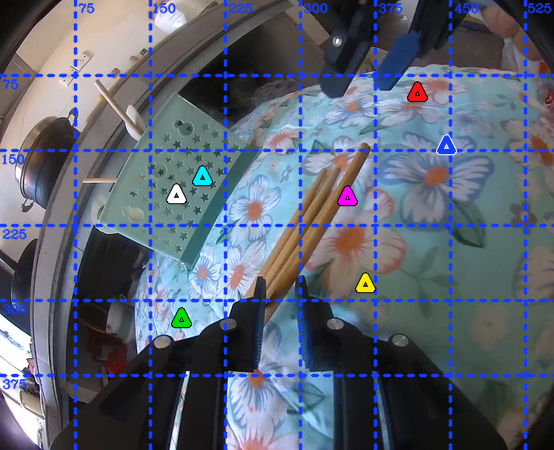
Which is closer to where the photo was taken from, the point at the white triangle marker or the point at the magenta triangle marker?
the point at the magenta triangle marker

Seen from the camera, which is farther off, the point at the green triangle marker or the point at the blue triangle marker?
the point at the green triangle marker

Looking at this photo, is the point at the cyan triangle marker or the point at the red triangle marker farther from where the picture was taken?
the point at the cyan triangle marker

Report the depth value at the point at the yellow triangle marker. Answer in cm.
10.1 cm

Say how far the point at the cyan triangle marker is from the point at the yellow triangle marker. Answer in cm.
21.9 cm

